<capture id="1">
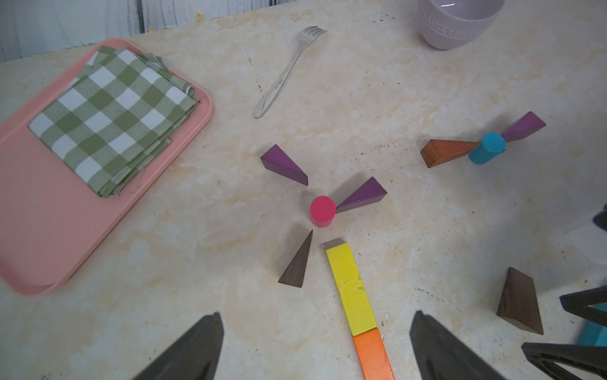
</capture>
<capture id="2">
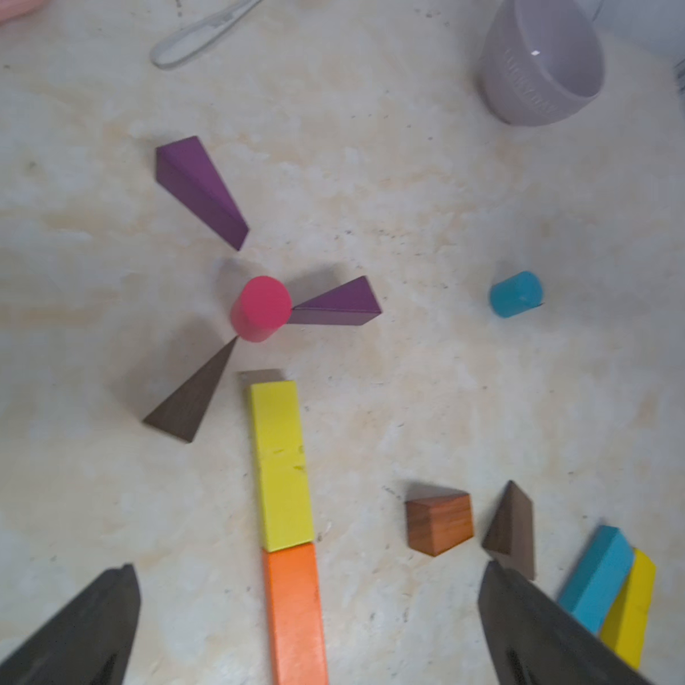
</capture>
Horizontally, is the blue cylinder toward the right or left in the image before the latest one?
Right.

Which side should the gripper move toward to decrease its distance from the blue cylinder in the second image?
Right.

